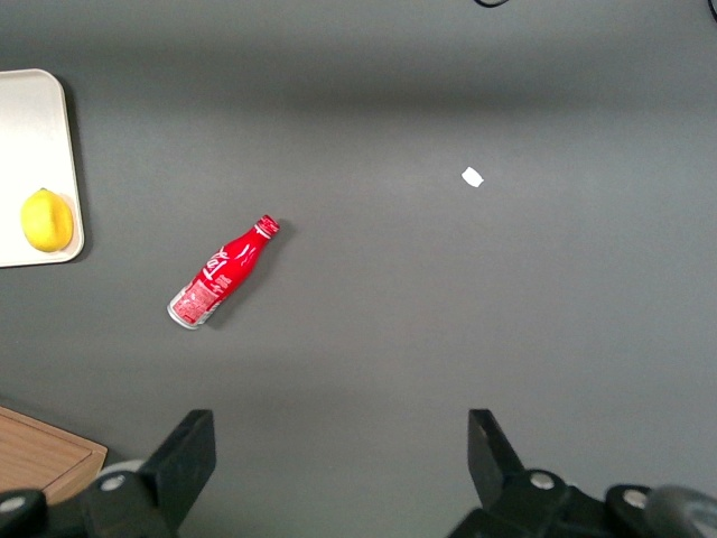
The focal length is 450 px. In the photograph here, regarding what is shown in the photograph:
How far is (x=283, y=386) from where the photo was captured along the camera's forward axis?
2.006ft

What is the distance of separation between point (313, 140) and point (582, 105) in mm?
343

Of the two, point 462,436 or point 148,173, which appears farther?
point 462,436

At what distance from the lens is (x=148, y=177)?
575mm

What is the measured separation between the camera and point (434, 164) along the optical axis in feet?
1.88

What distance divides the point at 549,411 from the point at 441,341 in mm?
182

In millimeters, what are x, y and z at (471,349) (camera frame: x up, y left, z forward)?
(-113, -144, 604)

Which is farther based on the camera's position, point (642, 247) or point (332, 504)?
point (332, 504)

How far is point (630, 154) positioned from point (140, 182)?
0.63 metres

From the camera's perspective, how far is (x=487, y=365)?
1.993ft

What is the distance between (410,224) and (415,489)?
0.38 meters

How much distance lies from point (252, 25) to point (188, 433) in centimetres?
55.6

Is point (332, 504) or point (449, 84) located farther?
point (332, 504)

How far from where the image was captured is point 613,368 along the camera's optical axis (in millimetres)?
609

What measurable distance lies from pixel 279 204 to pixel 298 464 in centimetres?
36.4

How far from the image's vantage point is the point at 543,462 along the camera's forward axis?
0.65 metres

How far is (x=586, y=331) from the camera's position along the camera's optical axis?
1.971 ft

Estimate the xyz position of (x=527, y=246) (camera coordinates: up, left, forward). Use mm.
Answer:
(26, -213, 585)

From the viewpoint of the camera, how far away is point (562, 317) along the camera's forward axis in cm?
59.8

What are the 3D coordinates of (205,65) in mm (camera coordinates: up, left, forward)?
(250, 199, 558)

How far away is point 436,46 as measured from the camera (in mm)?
558
